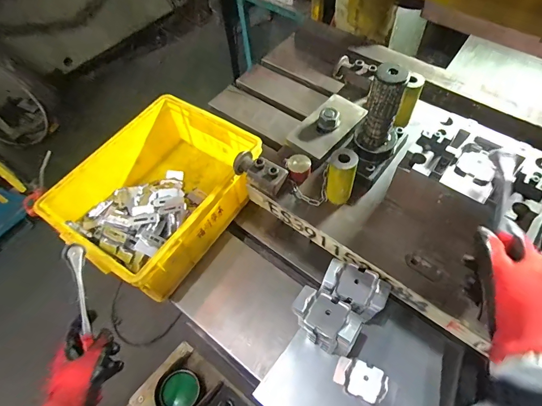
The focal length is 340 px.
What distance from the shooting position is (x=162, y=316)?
1.755m

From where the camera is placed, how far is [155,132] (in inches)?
29.25

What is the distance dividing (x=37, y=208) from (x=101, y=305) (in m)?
1.149

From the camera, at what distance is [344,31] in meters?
0.950

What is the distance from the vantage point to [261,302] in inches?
24.83

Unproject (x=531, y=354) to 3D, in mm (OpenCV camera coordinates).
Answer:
(216, 125, 277)

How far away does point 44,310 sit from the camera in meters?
1.660

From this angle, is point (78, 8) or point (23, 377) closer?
point (23, 377)

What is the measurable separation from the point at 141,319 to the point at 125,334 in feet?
0.310

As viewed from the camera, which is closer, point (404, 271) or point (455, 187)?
point (455, 187)

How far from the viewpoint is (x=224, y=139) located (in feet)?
2.347

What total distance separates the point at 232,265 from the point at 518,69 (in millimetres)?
1033

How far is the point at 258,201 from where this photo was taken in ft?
2.009

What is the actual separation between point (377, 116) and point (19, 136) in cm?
259.9

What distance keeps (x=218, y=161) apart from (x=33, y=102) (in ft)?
6.701

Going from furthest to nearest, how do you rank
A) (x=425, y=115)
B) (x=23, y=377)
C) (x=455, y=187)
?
(x=23, y=377) → (x=425, y=115) → (x=455, y=187)

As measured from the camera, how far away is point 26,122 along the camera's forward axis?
2231 mm

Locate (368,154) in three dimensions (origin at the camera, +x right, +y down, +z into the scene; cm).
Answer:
(16.7, -8.4, 58.6)

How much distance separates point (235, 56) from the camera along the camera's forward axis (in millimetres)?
1930

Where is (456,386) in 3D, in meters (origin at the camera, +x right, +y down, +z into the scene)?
(0.179, 0.178, 0.326)

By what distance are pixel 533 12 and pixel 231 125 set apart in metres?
0.529

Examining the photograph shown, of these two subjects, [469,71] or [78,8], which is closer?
[469,71]

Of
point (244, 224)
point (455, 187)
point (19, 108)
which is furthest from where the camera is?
point (19, 108)
